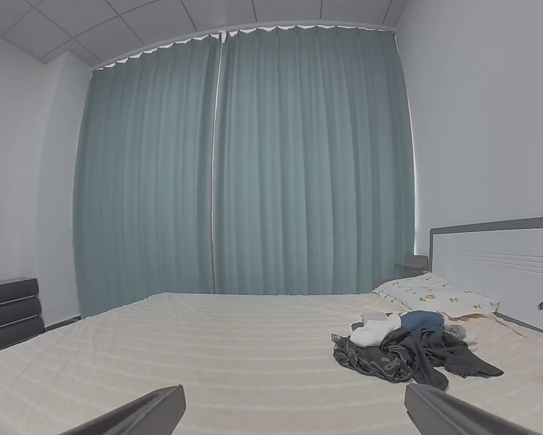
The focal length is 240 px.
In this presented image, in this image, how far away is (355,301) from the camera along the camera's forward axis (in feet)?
4.280

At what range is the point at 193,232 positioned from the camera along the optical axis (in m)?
2.021

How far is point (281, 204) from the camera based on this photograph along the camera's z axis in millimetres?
1967

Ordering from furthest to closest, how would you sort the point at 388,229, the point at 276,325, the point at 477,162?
the point at 388,229
the point at 477,162
the point at 276,325

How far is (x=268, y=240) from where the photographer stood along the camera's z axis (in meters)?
1.947

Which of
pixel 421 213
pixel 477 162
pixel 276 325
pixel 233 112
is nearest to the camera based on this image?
pixel 276 325

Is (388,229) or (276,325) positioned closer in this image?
(276,325)

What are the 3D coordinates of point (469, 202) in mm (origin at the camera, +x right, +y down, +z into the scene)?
(1091, -136, 1102)

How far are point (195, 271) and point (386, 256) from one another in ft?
5.349

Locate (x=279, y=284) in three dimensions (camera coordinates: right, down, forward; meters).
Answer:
(0.061, 0.537, 1.899)

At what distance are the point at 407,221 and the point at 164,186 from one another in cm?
212.3

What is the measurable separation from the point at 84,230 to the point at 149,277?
0.948 meters

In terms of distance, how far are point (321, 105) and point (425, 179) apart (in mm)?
1060

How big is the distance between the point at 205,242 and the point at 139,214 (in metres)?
0.720

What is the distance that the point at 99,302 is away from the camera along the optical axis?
208.3 cm

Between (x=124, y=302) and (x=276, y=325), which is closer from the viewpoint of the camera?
(x=276, y=325)

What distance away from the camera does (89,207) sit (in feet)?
7.224

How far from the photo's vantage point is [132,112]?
7.384 feet

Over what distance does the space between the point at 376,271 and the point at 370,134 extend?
1168 mm

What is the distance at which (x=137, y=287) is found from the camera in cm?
204.6

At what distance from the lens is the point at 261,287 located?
1.914 m

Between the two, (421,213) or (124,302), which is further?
(124,302)

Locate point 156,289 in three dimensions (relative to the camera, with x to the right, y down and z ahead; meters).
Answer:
(-1.061, 0.617, 2.020)
